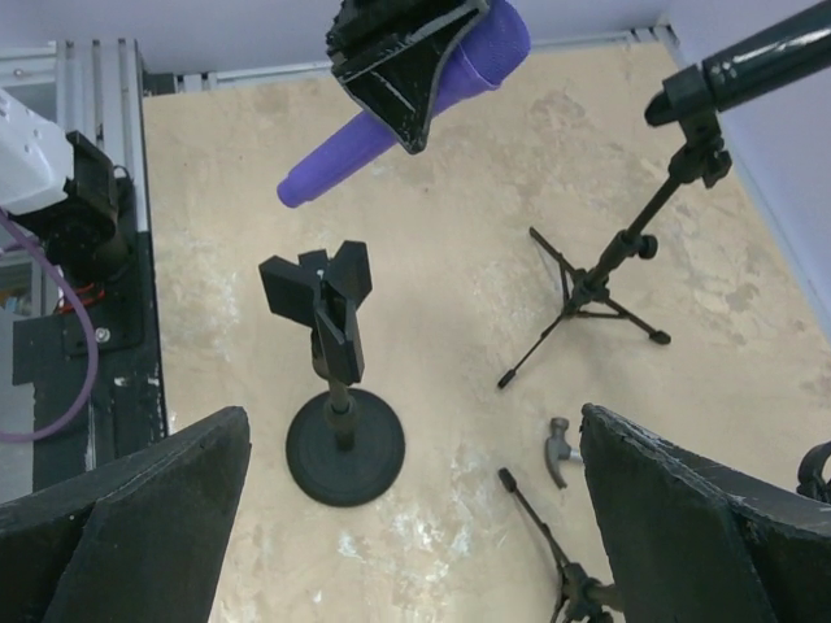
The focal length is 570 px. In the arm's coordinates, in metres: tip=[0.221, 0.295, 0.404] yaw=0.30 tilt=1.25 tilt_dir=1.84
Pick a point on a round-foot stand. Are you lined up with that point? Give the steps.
Round-foot stand: pixel (344, 476)
Going straight down, the gripper lands at: (372, 530)
Error right in the picture ≈ -0.028 m
Error up in the picture ≈ 0.045 m
Picture right, in the arm's axes = (cos(yaw), sin(yaw)) = (cos(0.30), sin(0.30)) = (0.955, 0.296)
Picture up, in the arm's axes = (-sin(yaw), cos(yaw)) = (-0.296, 0.955)
Move = error right × picture right + error up × picture up = -0.028 × (0.955, 0.296) + 0.045 × (-0.296, 0.955) = (-0.040, 0.035) m
New position = tip + move = (0.221, 0.295) + (-0.040, 0.035) = (0.181, 0.330) m
Distance to move = √((-0.040)² + 0.035²) = 0.053 m
Lined up (within 0.02 m)? 0.053 ≥ 0.02, so no
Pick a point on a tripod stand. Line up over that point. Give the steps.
Tripod stand: pixel (700, 161)
Going straight down, the gripper lands at: (372, 530)
Error right in the picture ≈ 0.194 m
Error up in the picture ≈ 0.205 m
Picture right, in the arm's axes = (cos(yaw), sin(yaw)) = (cos(0.30), sin(0.30)) = (0.955, 0.296)
Picture up, in the arm's axes = (-sin(yaw), cos(yaw)) = (-0.296, 0.955)
Move = error right × picture right + error up × picture up = 0.194 × (0.955, 0.296) + 0.205 × (-0.296, 0.955) = (0.125, 0.253) m
New position = tip + move = (0.221, 0.295) + (0.125, 0.253) = (0.346, 0.548) m
Distance to move = √(0.125² + 0.253²) = 0.282 m
Lined up to begin with (within 0.02 m)? 0.282 ≥ 0.02, so no
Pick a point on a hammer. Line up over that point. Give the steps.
Hammer: pixel (558, 451)
Going straight down, the gripper lands at: (372, 530)
Error right in the picture ≈ 0.172 m
Error up in the picture ≈ 0.071 m
Picture right, in the arm's axes = (cos(yaw), sin(yaw)) = (cos(0.30), sin(0.30)) = (0.955, 0.296)
Picture up, in the arm's axes = (-sin(yaw), cos(yaw)) = (-0.296, 0.955)
Move = error right × picture right + error up × picture up = 0.172 × (0.955, 0.296) + 0.071 × (-0.296, 0.955) = (0.143, 0.119) m
New position = tip + move = (0.221, 0.295) + (0.143, 0.119) = (0.364, 0.414) m
Distance to move = √(0.143² + 0.119²) = 0.186 m
Lined up to begin with (within 0.02 m)? 0.186 ≥ 0.02, so no
